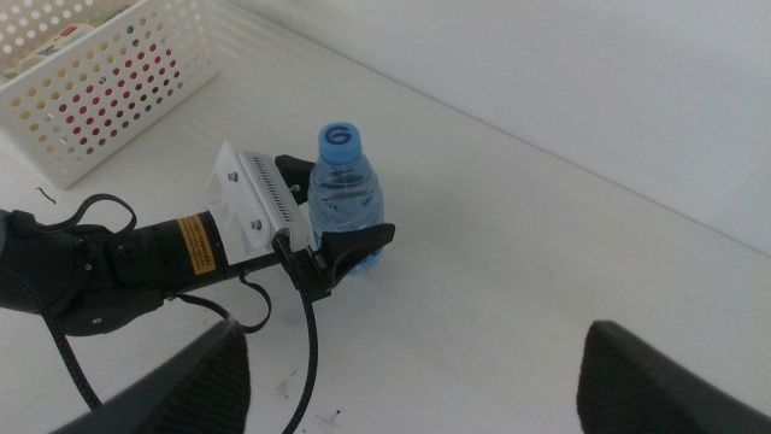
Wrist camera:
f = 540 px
Query: Edge to edge, how wide is the bottle?
Result: 5.5 cm.
